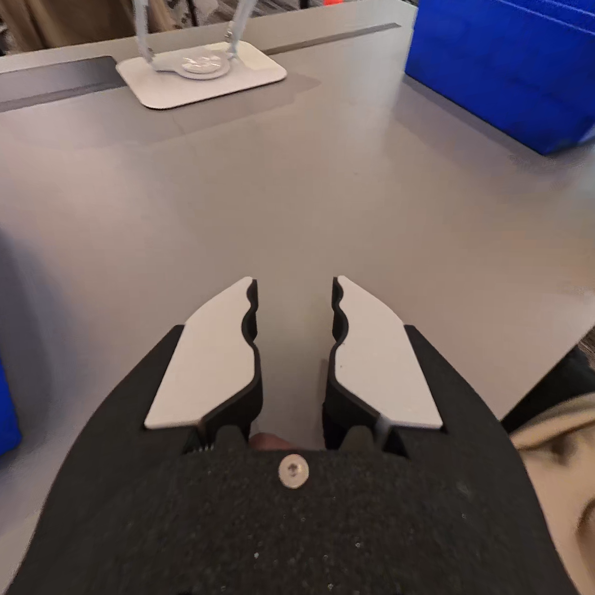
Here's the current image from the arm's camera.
> What's the difference between how far the point at (461, 251) is and how far the point at (405, 399) is from the camera in centimeters?
17.0
> At what distance from the camera does the point at (132, 339) appear in centimeters?
18.4
> What's the depth of the point at (214, 428) in this frame in centimeters?
6.4
> So how far is the point at (402, 310) from the point at (546, 104) in centimeters?
32.3
> Which is closer to the camera if you compare the point at (402, 310) and the point at (404, 159)?
point at (402, 310)
> How far back from the lens is the point at (546, 104) in centimeters?
29.0
